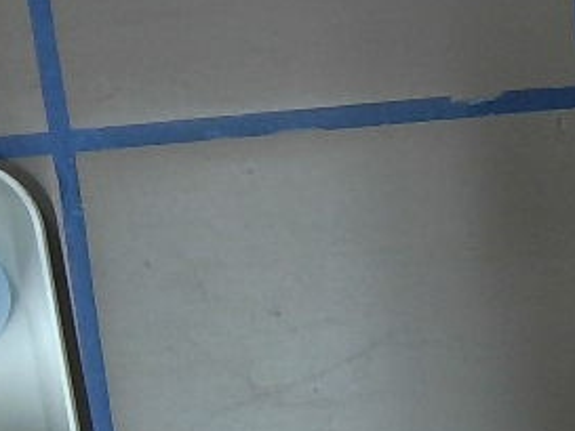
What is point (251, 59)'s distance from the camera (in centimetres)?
44.2

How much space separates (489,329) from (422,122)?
0.10 m

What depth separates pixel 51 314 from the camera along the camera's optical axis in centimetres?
45.8

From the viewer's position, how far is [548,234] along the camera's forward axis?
16.96 inches

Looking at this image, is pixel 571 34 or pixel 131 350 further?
pixel 131 350

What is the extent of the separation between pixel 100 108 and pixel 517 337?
0.21 meters

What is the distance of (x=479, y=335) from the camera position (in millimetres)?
438

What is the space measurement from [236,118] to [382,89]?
0.07 meters

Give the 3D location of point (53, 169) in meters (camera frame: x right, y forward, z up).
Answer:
(-0.105, 0.458, 0.020)

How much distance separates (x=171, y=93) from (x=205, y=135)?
0.92 inches

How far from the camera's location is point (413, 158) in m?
0.44

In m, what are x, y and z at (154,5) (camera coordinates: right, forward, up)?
(-0.057, 0.446, 0.091)

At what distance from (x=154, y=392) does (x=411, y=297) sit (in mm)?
129

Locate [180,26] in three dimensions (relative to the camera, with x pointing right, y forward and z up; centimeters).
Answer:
(-4.6, 44.5, 8.2)

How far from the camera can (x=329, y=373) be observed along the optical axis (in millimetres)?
449

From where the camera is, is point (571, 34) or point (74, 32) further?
point (74, 32)

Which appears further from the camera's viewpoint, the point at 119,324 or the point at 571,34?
the point at 119,324

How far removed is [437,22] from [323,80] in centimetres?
5.6

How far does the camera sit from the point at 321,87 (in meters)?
0.44

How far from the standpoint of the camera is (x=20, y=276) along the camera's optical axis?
0.46 metres

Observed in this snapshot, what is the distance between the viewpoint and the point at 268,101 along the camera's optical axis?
44.3 centimetres
